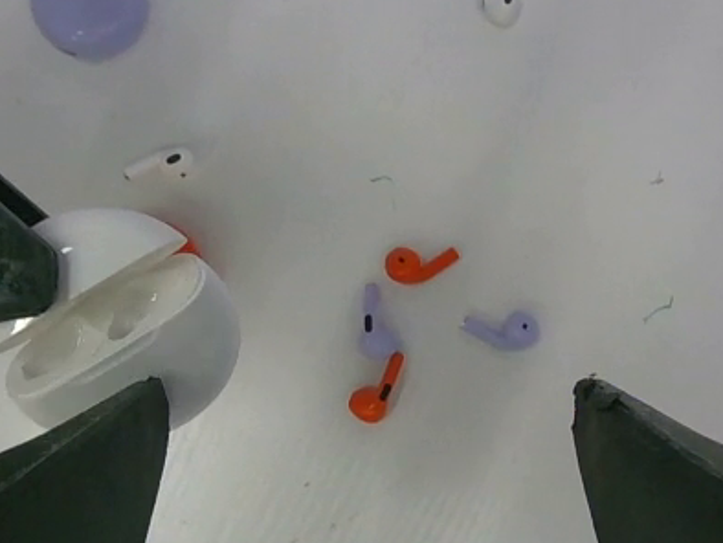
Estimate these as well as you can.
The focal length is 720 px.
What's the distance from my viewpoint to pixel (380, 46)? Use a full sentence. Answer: Judging by eye, pixel (380, 46) is 13.1 inches from the camera.
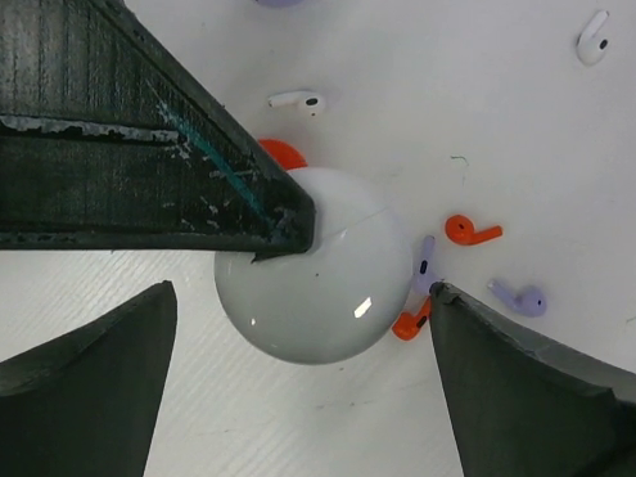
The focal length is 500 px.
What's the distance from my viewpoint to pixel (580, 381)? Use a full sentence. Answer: Judging by eye, pixel (580, 381) is 3.1 inches from the camera.
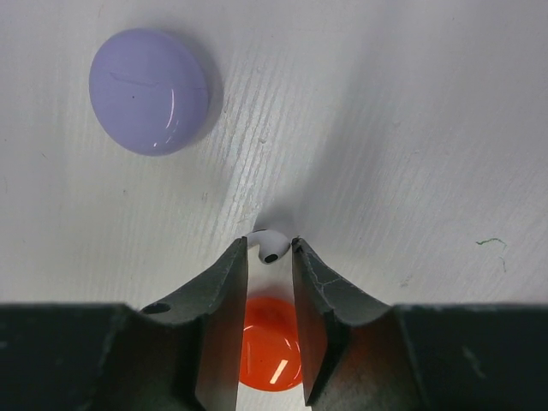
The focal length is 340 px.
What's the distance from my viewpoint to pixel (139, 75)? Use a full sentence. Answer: Judging by eye, pixel (139, 75) is 4.9 inches from the camera.
